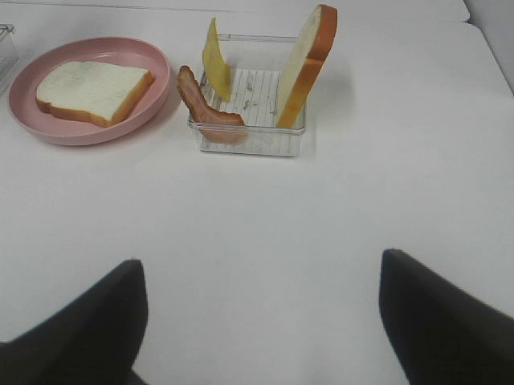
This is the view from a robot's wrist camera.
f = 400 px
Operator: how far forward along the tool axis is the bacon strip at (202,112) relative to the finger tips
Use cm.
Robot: 35.2cm.
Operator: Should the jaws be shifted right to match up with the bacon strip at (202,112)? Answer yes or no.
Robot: No.
